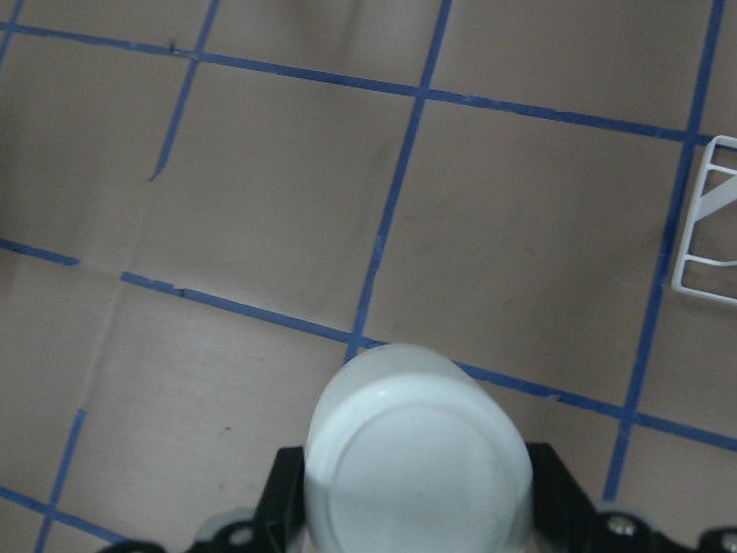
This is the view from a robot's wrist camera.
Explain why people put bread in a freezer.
Freezing bread slows staling and stops mould growing, so it keeps for longer.
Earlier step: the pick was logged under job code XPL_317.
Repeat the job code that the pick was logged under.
XPL_317
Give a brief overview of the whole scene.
A rounded, whitish object is held close to the camera at the bottom, between dark gripper parts. Behind it is a flat brownish-grey surface marked with blue lines, and part of a white frame-like object shows at the right edge.
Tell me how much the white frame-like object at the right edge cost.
I can't tell its price from the photo.
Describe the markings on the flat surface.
Blue lines cross it in a grid, with gaps in a few of them.
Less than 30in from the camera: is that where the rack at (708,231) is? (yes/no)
yes
